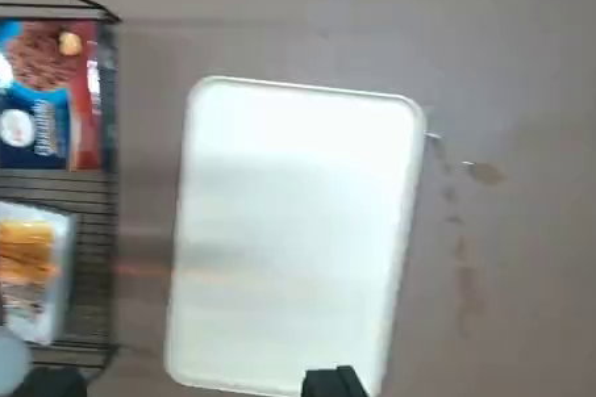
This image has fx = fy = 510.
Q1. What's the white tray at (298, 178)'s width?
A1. roughly 271 millimeters

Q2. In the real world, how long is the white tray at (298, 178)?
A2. roughly 382 millimeters

